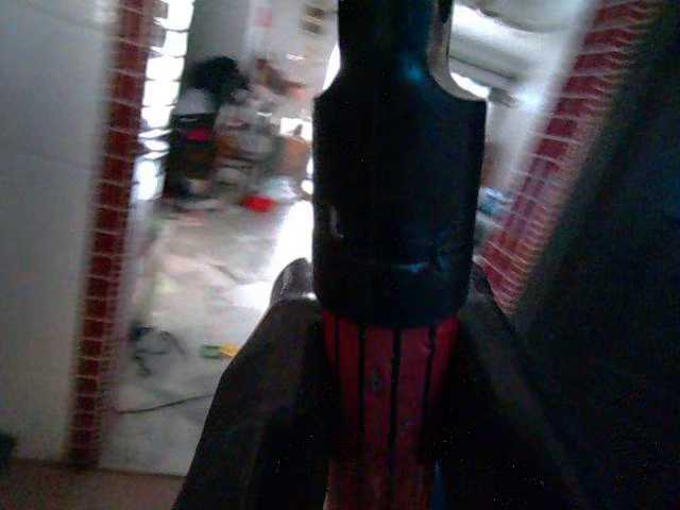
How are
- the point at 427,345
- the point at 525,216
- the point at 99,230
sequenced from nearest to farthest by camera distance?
the point at 427,345
the point at 99,230
the point at 525,216

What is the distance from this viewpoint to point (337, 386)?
0.067 meters

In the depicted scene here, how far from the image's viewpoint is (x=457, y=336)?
0.214ft

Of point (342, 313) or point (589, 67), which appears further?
point (589, 67)

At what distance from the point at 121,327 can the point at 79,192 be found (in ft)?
1.042

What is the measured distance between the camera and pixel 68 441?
39.93 inches

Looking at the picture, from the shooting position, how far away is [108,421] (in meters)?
1.070

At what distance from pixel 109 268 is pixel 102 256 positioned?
0.092 ft

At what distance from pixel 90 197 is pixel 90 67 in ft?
0.795

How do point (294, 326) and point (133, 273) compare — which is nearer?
point (294, 326)

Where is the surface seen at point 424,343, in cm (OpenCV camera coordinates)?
(1.1, 1.3, 6.1)

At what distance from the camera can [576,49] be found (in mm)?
1057

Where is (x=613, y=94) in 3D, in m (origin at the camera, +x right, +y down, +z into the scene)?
(0.609, -0.358, 0.977)

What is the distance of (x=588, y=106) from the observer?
39.25 inches

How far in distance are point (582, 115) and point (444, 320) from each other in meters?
1.143

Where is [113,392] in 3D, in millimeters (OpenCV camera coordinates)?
(-561, 341, 1042)

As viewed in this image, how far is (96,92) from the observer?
0.793 m

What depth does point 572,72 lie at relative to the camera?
1058mm

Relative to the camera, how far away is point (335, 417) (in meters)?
0.070

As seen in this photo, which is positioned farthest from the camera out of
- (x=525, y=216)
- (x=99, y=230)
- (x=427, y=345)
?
(x=525, y=216)

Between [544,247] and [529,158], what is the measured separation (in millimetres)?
256

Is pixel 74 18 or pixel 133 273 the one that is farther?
pixel 133 273
